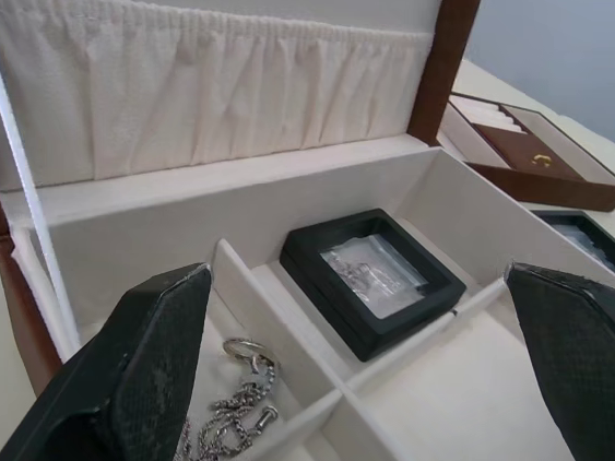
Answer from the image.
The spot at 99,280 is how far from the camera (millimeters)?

~147 millimeters

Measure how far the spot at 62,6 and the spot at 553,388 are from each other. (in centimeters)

~15.8 centimeters

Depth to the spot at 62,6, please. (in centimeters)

~12.5 centimeters

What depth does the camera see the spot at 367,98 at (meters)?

~0.228 meters

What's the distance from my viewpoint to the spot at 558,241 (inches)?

~8.4 inches

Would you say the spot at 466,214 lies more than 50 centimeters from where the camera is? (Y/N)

N

